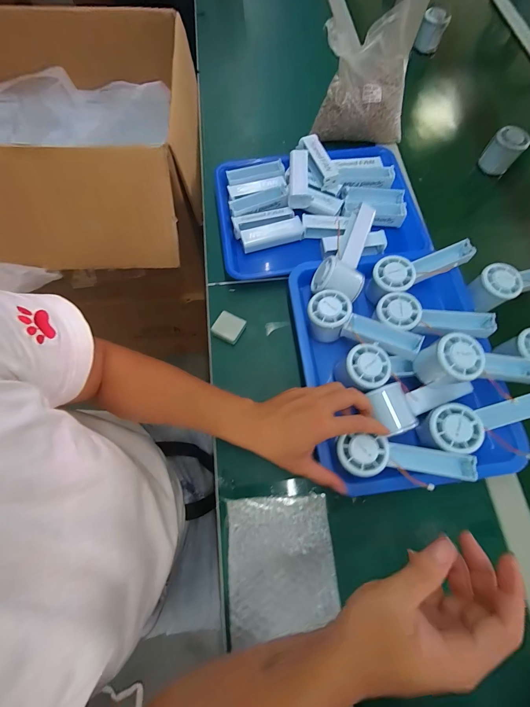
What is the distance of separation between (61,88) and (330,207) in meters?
0.64

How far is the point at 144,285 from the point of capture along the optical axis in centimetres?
75.0

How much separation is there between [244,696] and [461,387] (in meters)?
0.40

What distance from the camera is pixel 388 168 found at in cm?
52.7

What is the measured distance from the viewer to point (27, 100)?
0.63 metres

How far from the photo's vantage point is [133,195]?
544 millimetres

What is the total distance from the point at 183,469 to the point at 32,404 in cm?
34.1

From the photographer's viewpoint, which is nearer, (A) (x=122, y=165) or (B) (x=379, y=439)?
(B) (x=379, y=439)

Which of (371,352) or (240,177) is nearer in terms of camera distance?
(371,352)

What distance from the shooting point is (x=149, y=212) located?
58.2 cm

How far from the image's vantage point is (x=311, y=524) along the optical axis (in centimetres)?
36.4

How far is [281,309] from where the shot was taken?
467mm

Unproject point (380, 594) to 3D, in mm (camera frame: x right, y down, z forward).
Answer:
(83, 175, 216)

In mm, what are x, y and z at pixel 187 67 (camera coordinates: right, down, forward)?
(-146, -540, 562)

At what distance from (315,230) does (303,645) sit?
1.678 feet

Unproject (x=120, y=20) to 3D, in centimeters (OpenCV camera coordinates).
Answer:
(-26.5, -61.1, 54.6)

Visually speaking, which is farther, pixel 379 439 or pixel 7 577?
pixel 379 439

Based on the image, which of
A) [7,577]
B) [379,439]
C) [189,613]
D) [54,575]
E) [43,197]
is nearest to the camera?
[7,577]

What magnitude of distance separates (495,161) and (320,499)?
68.4cm

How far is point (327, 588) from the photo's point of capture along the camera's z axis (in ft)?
1.12

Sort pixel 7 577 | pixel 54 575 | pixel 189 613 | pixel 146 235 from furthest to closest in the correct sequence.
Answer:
pixel 146 235, pixel 189 613, pixel 54 575, pixel 7 577

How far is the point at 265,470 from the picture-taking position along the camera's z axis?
0.39 metres

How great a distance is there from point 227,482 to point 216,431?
85mm
